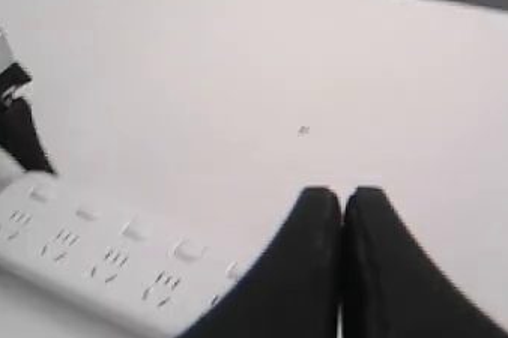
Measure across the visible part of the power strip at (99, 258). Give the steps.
True size ≈ 7.1 cm
Edge pixels: (79, 303), (124, 208)
Size in pixels = √((124 − 79)² + (303 − 208)²) = 105 px
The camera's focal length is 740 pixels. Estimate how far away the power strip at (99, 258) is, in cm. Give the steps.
Distance from the camera = focal length × true size ÷ size in pixels = 740 × 7.1 ÷ 105 = 50.0 cm
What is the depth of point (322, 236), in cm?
10.2
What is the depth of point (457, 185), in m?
0.566
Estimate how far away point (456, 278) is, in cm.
50.5
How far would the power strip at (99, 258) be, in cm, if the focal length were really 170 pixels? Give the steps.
Distance from the camera = focal length × true size ÷ size in pixels = 170 × 7.1 ÷ 105 = 11.5 cm
